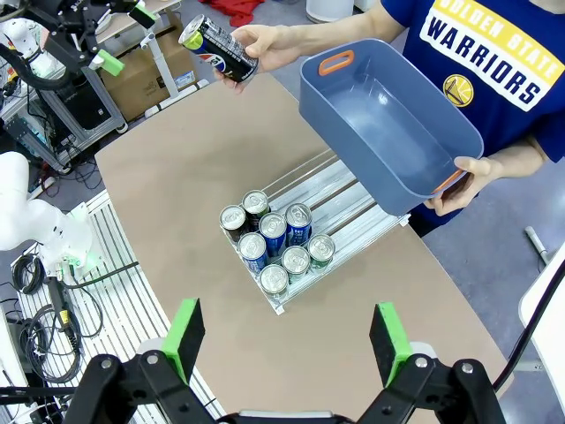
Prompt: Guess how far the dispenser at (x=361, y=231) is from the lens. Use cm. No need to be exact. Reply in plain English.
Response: The depth is 73 cm.

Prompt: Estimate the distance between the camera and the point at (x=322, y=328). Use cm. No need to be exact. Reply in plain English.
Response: That's 66 cm.

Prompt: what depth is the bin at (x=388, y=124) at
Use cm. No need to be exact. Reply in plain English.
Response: I'd say 55 cm.

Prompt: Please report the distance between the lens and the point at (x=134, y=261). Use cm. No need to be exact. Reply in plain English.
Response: Around 84 cm.

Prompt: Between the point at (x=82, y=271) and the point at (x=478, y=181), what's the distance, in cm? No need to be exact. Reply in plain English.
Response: Around 103 cm.

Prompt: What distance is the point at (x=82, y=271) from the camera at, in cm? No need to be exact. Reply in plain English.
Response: Around 84 cm.

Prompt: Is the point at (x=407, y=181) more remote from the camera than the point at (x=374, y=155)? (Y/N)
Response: Y

